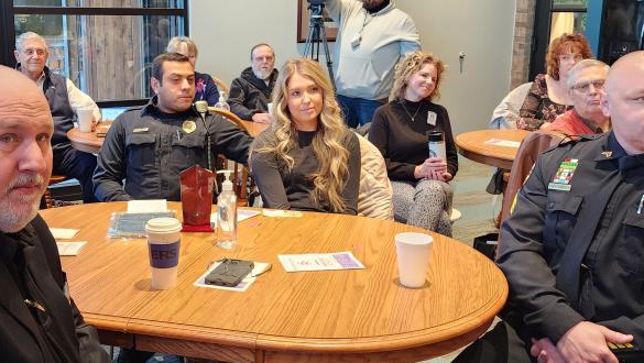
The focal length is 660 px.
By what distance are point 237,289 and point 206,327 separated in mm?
206

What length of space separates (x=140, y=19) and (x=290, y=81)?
10.3ft

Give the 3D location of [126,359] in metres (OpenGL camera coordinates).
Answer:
(-0.74, -0.67, -2.44)

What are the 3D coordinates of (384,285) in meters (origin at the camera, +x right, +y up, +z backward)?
(0.15, -0.25, -1.62)

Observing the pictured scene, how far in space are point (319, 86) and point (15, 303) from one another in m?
1.78

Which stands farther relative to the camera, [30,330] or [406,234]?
[406,234]

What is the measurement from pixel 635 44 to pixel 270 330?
517 centimetres

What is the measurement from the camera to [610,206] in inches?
67.4

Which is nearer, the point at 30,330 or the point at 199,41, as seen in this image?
the point at 30,330

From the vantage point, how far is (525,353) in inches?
67.5

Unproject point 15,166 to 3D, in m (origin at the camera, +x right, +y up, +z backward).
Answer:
(-0.49, 0.02, -1.01)

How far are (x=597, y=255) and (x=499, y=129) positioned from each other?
2434 millimetres

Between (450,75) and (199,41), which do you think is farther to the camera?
(450,75)

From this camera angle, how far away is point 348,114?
5550 mm

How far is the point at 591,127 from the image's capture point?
2891 millimetres

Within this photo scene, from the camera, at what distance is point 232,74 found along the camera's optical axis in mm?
5552

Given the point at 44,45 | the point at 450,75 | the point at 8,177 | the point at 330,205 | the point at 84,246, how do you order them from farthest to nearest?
the point at 450,75 > the point at 44,45 > the point at 330,205 > the point at 84,246 > the point at 8,177

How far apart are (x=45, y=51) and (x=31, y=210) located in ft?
11.2

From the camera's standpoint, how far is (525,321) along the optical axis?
1695 millimetres

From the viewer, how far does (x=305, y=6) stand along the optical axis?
19.1ft

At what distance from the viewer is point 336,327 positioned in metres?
1.39

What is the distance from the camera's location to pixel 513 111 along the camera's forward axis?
13.7ft

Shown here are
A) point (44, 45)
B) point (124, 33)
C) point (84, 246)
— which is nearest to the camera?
point (84, 246)
